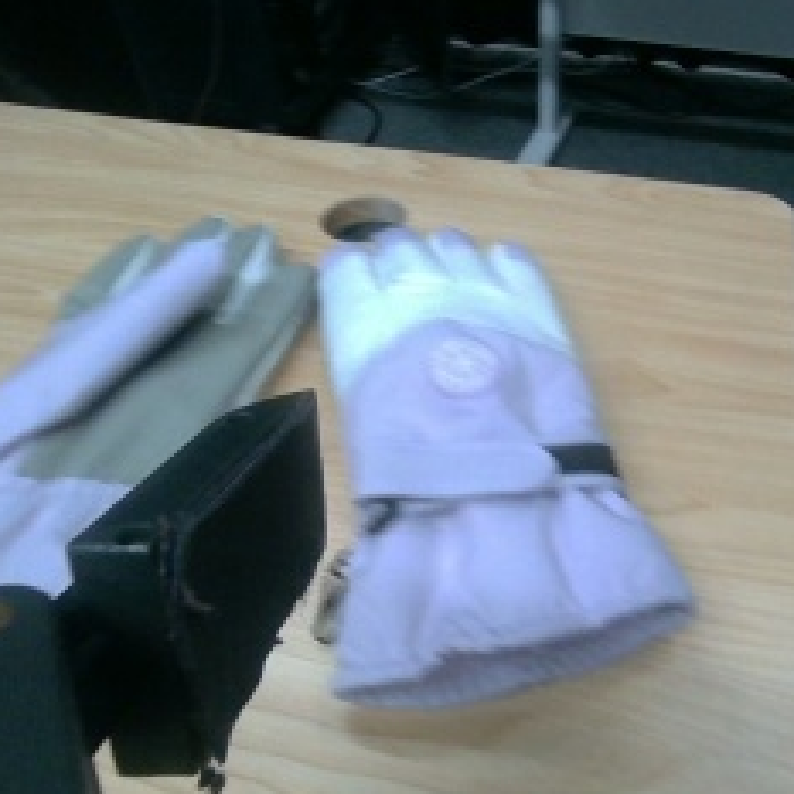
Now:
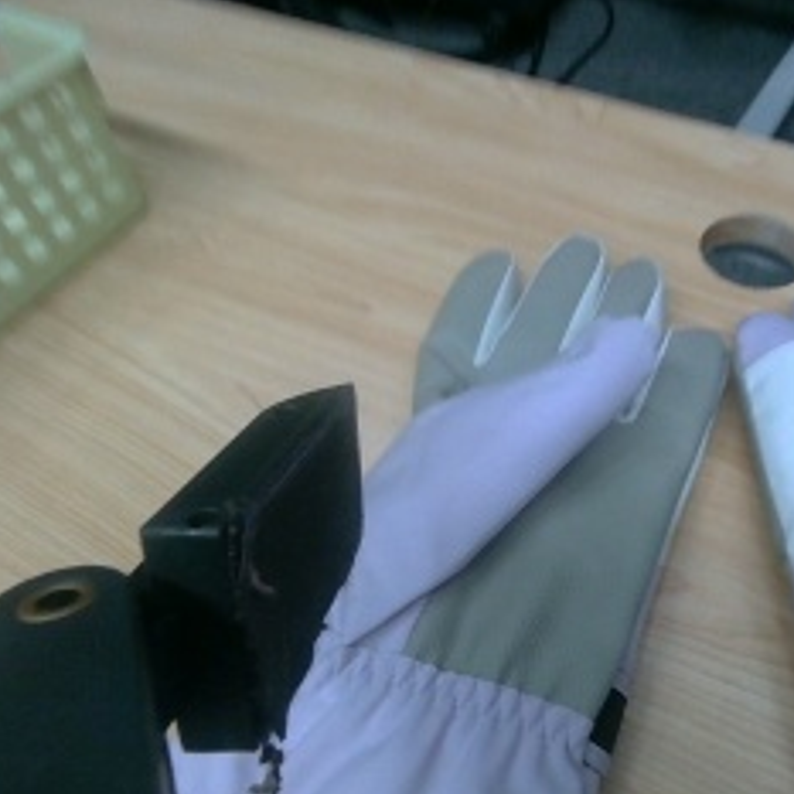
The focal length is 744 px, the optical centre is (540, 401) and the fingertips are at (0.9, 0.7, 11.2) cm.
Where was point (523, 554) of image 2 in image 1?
[124, 405]
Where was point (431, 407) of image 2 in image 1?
[55, 326]
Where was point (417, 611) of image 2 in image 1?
[26, 449]
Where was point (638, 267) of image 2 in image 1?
[251, 230]
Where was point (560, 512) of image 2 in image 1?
[158, 378]
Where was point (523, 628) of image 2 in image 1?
[111, 447]
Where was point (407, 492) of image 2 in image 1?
[26, 373]
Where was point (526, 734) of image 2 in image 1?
[100, 504]
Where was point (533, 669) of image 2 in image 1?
[116, 468]
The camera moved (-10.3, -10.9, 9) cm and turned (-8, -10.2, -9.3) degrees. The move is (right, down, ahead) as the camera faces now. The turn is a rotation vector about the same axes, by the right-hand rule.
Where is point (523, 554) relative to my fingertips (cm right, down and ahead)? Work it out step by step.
Match in image 1: (124, 405)
Lens distortion: small
Corrected for the turn = (124, 405) rotated by (8, 10.2, 9.3) degrees = (291, 251)
Parallax in y = 251 − 554 = -303 px
Pixels from centre = 251 − 401 = -150 px
Depth = (focal length × move down − pixels from centre × move ahead) ÷ parallax = (744 × (-10.9) − (-150) × 9) ÷ (-303) = (-8109.6 − (-1350)) ÷ (-303) = -6759.6 ÷ (-303) = 22.3 cm
Right of the camera = (x − centre x) × depth ÷ focal length = (523 − 540) × 22.3 ÷ 744 = -0.5 cm
Down from the camera = (y − centre y) × depth ÷ focal length = (554 − 401) × 22.3 ÷ 744 = 4.6 cm
From the fingertips = (right, down, depth) − fingertips = (-0.5, 4.6, 22.3) − (0.9, 0.7, 11.2) = (-1.4, 3.9, 11.1) cm
Between the fingers? no
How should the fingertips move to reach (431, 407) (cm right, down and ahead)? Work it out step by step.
Match in image 1: (55, 326)
Lens distortion: small
Corrected for the turn = (55, 326) rotated by (8, 10.2, 9.3) degrees = (239, 168)
Parallax in y = 168 − 407 = -239 px
Pixels from centre = 168 − 401 = -233 px
Depth = (focal length × move down − pixels from centre × move ahead) ÷ parallax = (744 × (-10.9) − (-233) × 9) ÷ (-239) = (-8109.6 − (-2097)) ÷ (-239) = -6012.6 ÷ (-239) = 25.2 cm
Right of the camera = (x − centre x) × depth ÷ focal length = (431 − 540) × 25.2 ÷ 744 = -3.7 cm
Down from the camera = (y − centre y) × depth ÷ focal length = (407 − 401) × 25.2 ÷ 744 = 0.2 cm
From the fingertips = (right, down, depth) − fingertips = (-3.7, 0.2, 25.2) − (0.9, 0.7, 11.2) = (-4.6, -0.5, 14.0) cm
Between the fingers? no
